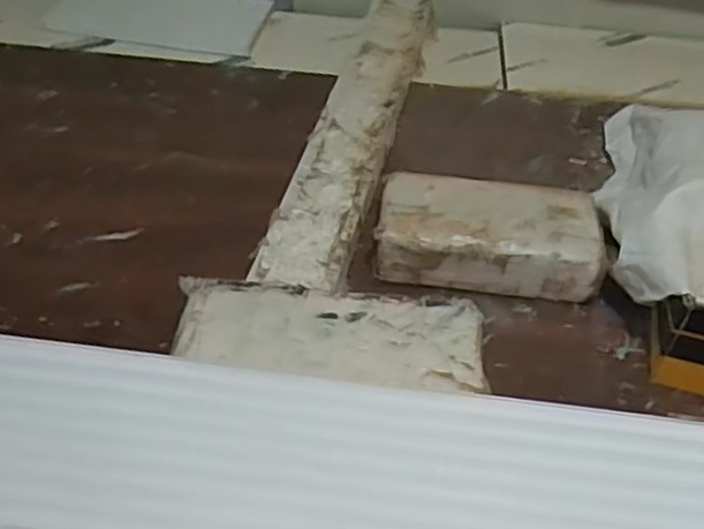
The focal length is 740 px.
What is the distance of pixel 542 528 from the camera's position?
473 millimetres

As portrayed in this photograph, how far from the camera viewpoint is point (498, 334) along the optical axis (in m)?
0.674

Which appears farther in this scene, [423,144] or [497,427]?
[423,144]

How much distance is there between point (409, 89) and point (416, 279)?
37.2 centimetres

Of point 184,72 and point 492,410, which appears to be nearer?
point 492,410

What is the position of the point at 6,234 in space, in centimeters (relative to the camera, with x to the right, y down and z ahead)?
(-34.3, -2.9, 74.7)

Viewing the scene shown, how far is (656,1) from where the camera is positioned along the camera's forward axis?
1165 mm

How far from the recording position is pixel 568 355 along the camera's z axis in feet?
2.176

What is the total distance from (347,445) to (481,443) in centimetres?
8.9

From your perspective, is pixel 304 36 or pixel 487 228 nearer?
pixel 487 228

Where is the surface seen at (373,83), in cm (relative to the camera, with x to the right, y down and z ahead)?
(2.7, -22.2, 92.3)

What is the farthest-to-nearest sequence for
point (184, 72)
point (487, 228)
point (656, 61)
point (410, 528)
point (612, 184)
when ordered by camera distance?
point (656, 61) → point (184, 72) → point (612, 184) → point (487, 228) → point (410, 528)

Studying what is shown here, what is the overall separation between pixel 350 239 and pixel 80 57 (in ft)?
1.845

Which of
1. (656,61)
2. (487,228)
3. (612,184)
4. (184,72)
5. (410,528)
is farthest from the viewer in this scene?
(656,61)

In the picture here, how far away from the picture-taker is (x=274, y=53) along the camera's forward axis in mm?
1074

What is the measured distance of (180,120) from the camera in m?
0.901

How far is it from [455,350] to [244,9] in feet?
3.210

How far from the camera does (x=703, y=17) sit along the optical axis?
1.182 meters

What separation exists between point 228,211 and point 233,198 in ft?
0.071

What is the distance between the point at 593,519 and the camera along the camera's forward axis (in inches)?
18.44

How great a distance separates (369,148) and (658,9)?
63.9 cm

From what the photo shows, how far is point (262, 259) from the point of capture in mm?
682

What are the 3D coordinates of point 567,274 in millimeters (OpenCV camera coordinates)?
(200, 10, 686)
